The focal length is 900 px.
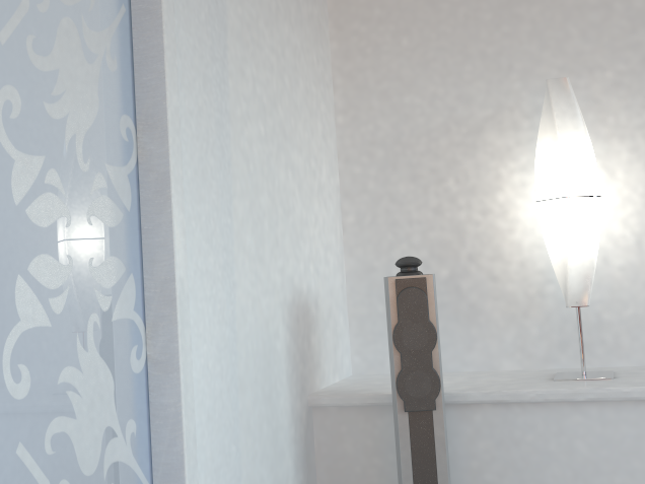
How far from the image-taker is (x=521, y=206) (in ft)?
13.4

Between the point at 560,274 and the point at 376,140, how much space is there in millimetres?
1118

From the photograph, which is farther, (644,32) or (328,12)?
(328,12)

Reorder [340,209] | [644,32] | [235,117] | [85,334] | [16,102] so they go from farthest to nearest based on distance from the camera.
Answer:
[340,209], [644,32], [235,117], [85,334], [16,102]

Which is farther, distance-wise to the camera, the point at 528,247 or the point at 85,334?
the point at 528,247

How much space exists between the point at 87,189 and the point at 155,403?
2.21 ft

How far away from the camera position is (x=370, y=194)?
4320 millimetres

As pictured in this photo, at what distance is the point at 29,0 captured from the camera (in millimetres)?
2242

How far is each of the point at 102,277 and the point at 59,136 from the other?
410 mm

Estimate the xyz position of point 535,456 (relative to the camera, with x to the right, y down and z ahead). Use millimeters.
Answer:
(817, 816, 3479)

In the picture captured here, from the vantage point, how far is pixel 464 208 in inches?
164

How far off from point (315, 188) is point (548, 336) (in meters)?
1.24

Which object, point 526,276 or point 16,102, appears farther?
point 526,276

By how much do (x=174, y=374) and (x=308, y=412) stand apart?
3.84 ft

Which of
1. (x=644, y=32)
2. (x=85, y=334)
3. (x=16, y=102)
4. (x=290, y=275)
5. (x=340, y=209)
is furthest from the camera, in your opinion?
(x=340, y=209)

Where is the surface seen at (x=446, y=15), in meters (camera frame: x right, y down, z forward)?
(0.59, -1.07, 4.21)

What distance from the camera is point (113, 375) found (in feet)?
8.22

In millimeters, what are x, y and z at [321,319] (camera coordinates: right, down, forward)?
(-2, 336, 3966)

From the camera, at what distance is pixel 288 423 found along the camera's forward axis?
138 inches

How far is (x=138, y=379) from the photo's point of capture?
263 cm

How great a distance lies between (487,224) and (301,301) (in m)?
0.99

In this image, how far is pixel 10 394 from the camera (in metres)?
2.09

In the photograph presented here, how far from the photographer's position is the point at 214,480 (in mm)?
2853
